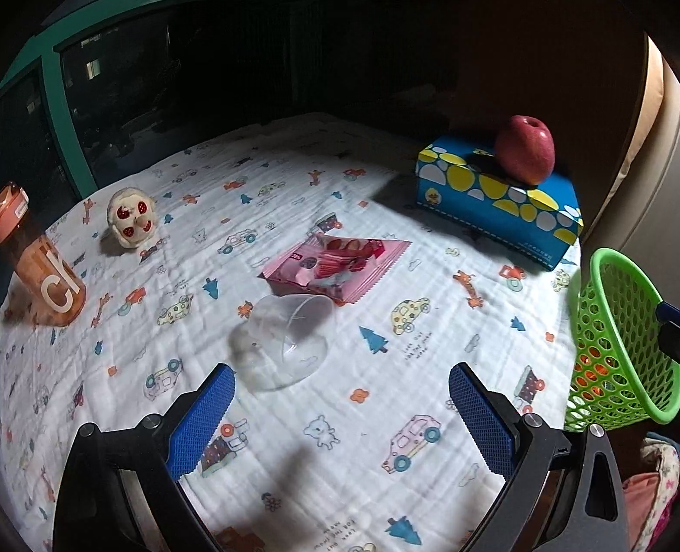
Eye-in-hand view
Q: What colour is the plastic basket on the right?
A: The basket is bright green.
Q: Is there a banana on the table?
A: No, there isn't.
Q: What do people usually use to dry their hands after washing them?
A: A towel
Q: Compute the depth of the spot at pixel x=282, y=480 in camera coordinates. Report lengths in inches.
A: 5.8 inches
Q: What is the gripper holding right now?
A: Nothing, it's empty.
Q: 4.6 inches: is the pink snack wrapper near x=336, y=263 farther than that from the camera?
A: Yes
